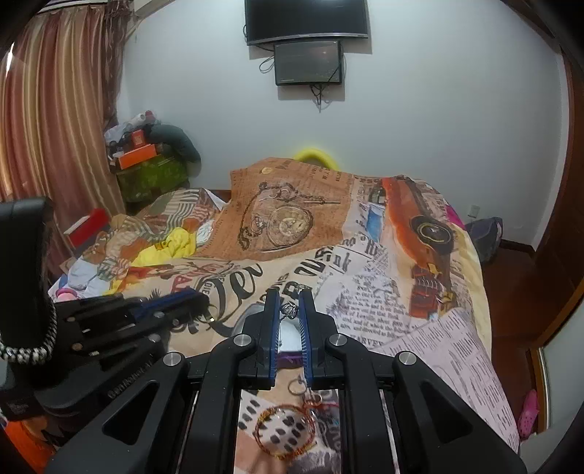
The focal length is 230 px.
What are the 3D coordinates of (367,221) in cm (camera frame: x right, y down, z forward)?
(22.3, -5.2, 57.8)

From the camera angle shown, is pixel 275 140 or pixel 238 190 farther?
pixel 275 140

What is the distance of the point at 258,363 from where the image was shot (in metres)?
0.071

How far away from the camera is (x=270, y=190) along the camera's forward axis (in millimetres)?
652

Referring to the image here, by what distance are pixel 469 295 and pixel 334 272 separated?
13.67 inches

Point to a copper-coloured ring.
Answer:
(313, 399)

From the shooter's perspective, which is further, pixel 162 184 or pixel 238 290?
pixel 162 184

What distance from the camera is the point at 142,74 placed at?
4.144 feet

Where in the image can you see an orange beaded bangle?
(283,432)

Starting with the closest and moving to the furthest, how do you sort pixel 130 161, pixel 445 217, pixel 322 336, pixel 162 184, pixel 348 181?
pixel 322 336 < pixel 445 217 < pixel 348 181 < pixel 130 161 < pixel 162 184

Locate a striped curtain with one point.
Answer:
(55, 120)

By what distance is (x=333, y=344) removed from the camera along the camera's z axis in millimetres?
75

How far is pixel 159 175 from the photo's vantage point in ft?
4.599

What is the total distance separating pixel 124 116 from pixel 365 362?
2.446 meters

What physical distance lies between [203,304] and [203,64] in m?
1.726

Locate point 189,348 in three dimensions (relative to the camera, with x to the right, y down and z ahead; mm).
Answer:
(-132, 148, 267)

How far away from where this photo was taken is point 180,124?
148.4cm

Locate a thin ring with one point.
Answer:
[296,387]

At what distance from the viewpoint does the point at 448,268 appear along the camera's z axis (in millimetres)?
468

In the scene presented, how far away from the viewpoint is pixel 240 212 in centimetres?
66.8

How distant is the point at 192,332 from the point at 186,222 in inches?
28.83
